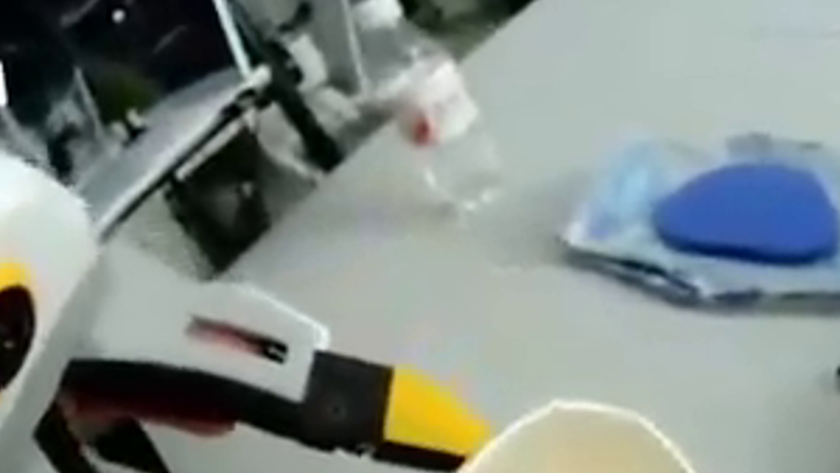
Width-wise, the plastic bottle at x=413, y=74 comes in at 0.057 metres.
